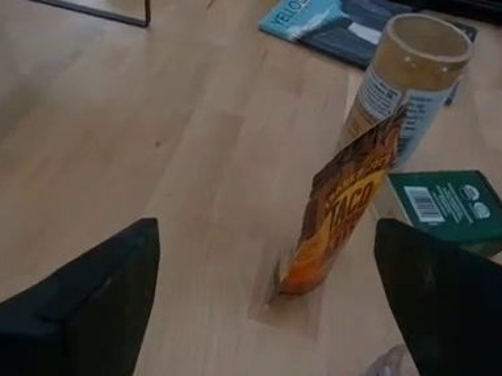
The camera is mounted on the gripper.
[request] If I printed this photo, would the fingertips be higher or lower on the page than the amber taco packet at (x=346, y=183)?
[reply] Lower.
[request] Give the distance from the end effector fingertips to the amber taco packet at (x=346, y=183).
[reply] 4.0 inches.
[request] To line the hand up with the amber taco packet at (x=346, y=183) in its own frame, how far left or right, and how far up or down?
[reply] 1.7 inches to the right, 0.8 inches down.
